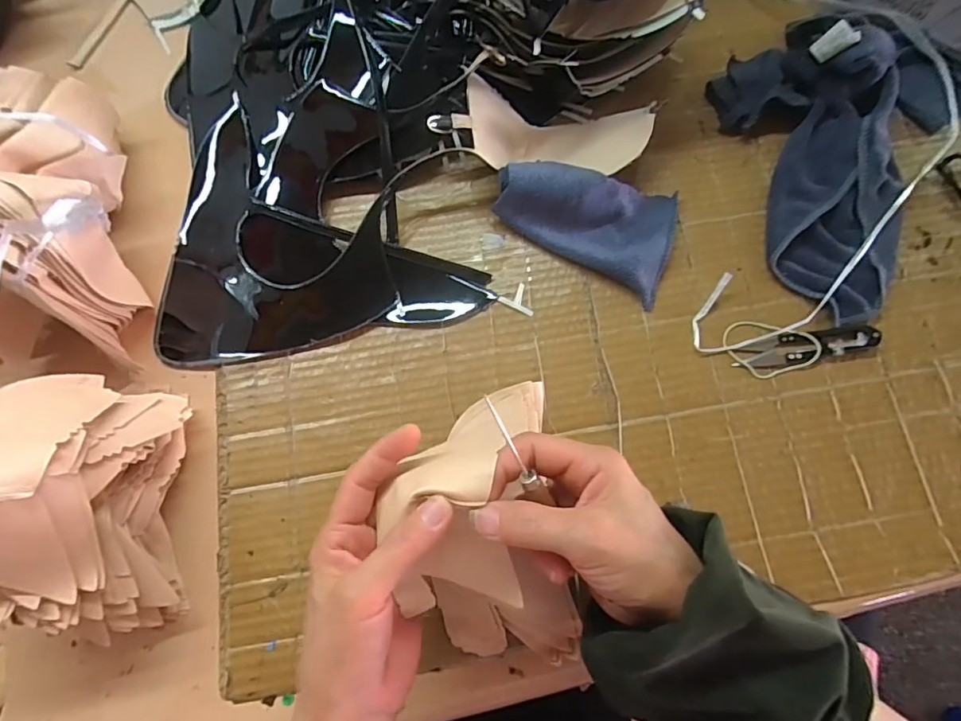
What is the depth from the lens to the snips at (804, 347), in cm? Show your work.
Opposite edges: (745, 359), (880, 331)
Physical span parallel to the image plane ≈ 10.1 cm
Span in pixels = √((880 - 745)² + (359 - 331)²) = 138 px
Focal length ≈ 510 px
Distance = focal length · physical span / span in pixels = 510 · 10.1 / 138 = 37.3 cm
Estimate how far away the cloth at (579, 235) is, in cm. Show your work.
Opposite edges: (494, 204), (669, 256)
Physical span parallel to the image plane ≈ 14.0 cm
Span in pixels = √((669 - 494)² + (256 - 204)²) = 183 px
Distance = focal length · physical span / span in pixels = 510 · 14.0 / 183 = 39.0 cm
